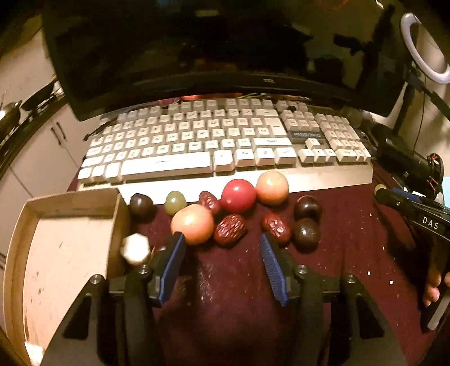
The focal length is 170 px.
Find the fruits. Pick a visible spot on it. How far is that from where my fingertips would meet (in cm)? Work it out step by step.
Where the fingertips would meet: pixel (222, 235), depth ≈ 13.1 cm
Fruits: pixel (238, 196), depth ≈ 14.7 cm
Ahead = object depth − fingertip depth = 14.7 − 13.1 = 1.6 cm
Right of the fingertips ≈ 1.3 cm
Down from the fingertips ≈ -3.0 cm
Distance = √(ahead² + right² + down²) = √(1.6² + 1.3² + (-3.0)²) = 3.6 cm
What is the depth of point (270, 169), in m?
0.191
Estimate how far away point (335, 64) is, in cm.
18.9
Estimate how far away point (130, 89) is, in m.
0.212
